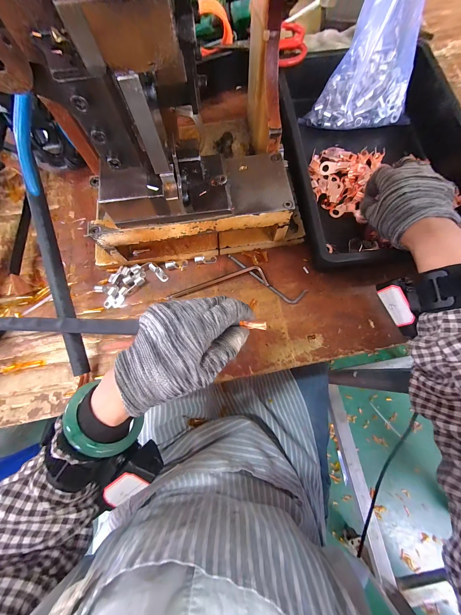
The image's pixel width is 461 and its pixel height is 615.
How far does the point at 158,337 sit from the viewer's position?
181mm

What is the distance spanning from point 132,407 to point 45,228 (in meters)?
0.258

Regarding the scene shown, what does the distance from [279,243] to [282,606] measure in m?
0.345

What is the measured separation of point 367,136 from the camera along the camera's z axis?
1.332 feet

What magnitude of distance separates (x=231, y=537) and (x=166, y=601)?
0.190 ft

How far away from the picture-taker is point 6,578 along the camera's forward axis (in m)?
0.173

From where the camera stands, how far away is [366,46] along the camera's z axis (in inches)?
12.32

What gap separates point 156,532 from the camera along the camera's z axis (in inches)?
7.44

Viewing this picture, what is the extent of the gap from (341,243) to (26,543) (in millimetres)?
486

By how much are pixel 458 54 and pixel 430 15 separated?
0.137 m

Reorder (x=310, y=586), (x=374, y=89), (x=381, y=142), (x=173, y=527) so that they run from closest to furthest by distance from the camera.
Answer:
1. (x=310, y=586)
2. (x=173, y=527)
3. (x=374, y=89)
4. (x=381, y=142)

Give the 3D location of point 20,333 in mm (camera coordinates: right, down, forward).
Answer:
(-294, 37, 319)

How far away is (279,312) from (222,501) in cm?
22.7

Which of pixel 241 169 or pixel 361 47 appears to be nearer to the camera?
pixel 241 169

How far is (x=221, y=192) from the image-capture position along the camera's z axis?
25.8 cm

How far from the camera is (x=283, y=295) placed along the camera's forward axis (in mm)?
321

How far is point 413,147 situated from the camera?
1.235 ft

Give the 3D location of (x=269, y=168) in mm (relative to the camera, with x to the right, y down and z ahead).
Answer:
(47, -169, 278)

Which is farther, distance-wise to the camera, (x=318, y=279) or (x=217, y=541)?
(x=318, y=279)

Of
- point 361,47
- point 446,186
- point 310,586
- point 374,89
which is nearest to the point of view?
point 310,586

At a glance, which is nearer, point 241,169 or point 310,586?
point 310,586

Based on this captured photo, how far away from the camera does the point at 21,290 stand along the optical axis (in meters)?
0.322

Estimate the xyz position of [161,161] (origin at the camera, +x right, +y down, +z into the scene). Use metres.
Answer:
(-0.057, -0.120, 0.188)
